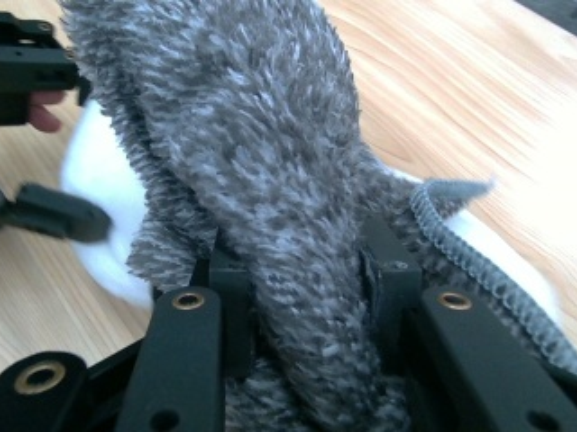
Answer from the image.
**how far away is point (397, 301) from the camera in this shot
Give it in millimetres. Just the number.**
77

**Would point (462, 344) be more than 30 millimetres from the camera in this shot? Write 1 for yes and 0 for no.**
1

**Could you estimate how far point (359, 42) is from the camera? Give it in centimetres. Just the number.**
32

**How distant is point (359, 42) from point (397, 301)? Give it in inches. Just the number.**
12

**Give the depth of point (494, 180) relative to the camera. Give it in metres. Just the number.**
0.27

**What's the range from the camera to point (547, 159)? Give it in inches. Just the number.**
11

